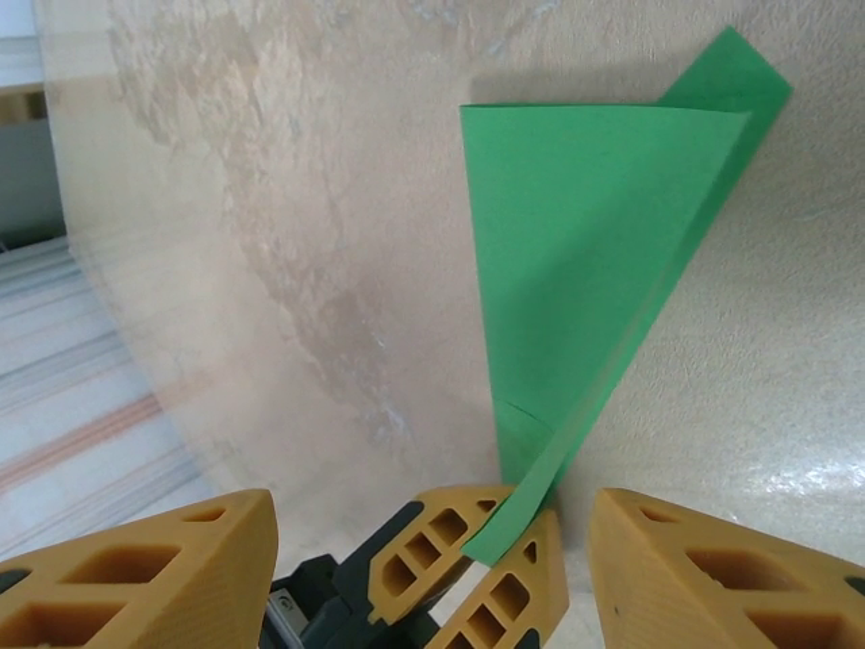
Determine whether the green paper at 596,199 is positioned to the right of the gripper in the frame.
Yes.
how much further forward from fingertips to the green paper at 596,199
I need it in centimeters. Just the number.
6.8
